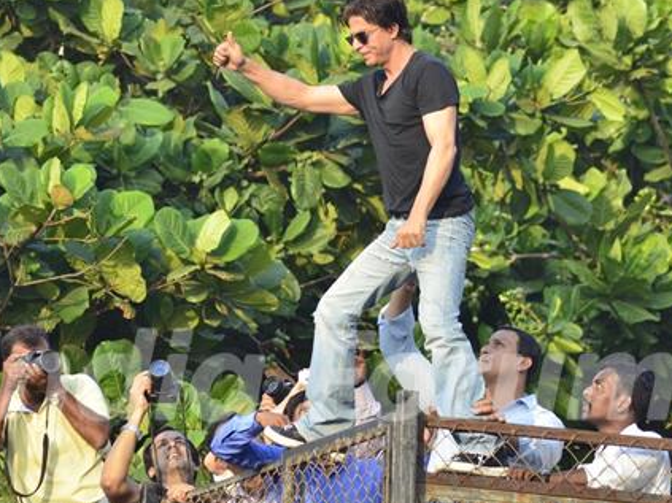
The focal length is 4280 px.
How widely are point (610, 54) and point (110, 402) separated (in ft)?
12.6

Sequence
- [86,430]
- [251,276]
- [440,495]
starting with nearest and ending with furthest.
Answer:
[440,495] → [86,430] → [251,276]

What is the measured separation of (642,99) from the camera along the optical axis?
76.8 feet

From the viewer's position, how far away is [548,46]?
23412mm

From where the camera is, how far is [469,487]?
13.0 meters

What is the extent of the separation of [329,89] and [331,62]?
5.72 m

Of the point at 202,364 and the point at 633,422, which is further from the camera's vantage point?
the point at 202,364

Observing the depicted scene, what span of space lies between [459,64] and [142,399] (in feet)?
27.7

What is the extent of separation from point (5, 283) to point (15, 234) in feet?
1.84

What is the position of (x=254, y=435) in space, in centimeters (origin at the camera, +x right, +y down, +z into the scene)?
(-28, 63, 1457)

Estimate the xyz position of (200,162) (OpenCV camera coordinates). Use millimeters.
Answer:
(-699, -461, 22179)

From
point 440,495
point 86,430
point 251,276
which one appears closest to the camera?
point 440,495

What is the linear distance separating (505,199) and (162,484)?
8.08m

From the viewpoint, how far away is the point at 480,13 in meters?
23.4

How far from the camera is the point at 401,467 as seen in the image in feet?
40.7

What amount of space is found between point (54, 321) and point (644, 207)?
3791 millimetres

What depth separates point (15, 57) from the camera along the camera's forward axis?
74.2ft

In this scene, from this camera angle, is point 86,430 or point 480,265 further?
point 480,265

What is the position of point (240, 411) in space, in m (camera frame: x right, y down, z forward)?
(-0.45, 0.76, 20.39)

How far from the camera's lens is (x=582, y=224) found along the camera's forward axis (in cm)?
2248

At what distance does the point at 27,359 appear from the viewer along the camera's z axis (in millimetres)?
15248

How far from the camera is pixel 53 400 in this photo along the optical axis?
15.5 metres

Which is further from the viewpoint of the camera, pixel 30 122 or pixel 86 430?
pixel 30 122
